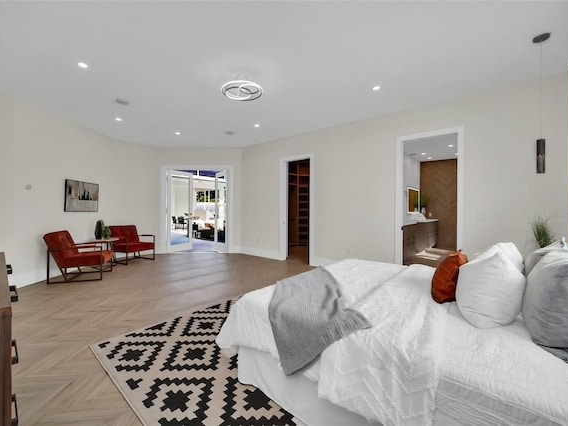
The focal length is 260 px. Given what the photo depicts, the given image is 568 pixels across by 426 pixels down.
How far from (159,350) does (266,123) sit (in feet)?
13.4

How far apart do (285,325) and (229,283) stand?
283cm

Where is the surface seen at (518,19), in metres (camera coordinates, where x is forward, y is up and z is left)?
(2.36, 1.65, -1.99)

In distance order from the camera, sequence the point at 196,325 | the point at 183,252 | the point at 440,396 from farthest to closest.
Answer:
1. the point at 183,252
2. the point at 196,325
3. the point at 440,396

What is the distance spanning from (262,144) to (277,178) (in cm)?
100

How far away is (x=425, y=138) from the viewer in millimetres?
4261

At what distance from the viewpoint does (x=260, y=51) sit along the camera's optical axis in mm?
2690

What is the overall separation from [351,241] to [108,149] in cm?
556

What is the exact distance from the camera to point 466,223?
3.89 meters

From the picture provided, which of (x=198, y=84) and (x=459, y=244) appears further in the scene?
(x=459, y=244)

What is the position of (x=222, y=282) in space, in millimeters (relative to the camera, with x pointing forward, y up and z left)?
(4275, -1138, 1016)

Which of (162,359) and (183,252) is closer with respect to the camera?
(162,359)

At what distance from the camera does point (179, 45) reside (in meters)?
2.55

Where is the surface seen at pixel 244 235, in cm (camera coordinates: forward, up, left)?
(692, -59, 106)

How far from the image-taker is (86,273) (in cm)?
461

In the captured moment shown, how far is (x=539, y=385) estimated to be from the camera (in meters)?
1.01

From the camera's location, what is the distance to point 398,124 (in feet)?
14.5

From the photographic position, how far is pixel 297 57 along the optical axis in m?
2.81

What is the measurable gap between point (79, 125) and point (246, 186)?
12.1ft

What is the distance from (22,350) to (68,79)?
3.05m

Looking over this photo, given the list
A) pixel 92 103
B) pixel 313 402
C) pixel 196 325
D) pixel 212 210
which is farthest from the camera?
pixel 212 210

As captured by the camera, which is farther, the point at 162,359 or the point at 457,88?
the point at 457,88

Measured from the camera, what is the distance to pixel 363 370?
4.21ft
